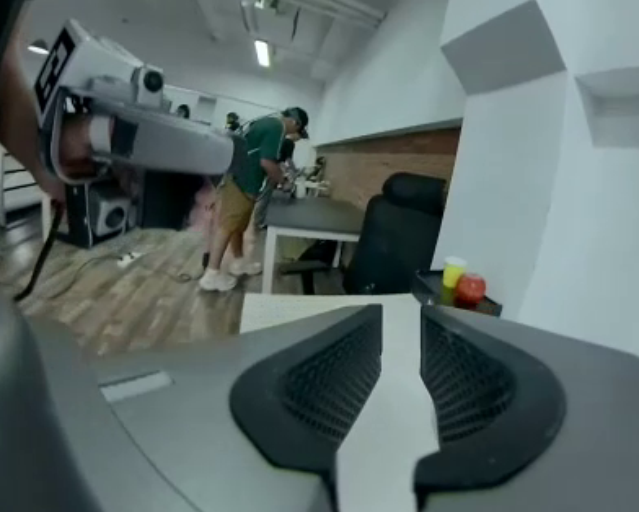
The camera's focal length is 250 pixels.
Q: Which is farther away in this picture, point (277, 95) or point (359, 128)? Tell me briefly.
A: Depth comparison of point (277, 95) and point (359, 128): the farther is point (277, 95).
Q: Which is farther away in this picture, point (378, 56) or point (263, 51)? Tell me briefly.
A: Depth comparison of point (378, 56) and point (263, 51): the farther is point (263, 51).
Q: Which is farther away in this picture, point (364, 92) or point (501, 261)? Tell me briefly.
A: Depth comparison of point (364, 92) and point (501, 261): the farther is point (364, 92).
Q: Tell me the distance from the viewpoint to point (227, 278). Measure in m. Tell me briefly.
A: The z-distance from the camera to point (227, 278) is 2.16 metres.
